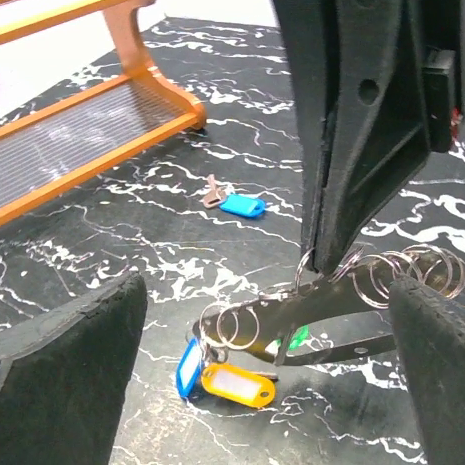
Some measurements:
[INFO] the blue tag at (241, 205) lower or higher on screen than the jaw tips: higher
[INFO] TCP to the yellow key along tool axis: 0.6in
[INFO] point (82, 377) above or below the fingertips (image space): below
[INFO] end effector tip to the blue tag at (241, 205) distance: 10.4in
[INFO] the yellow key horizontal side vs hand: left
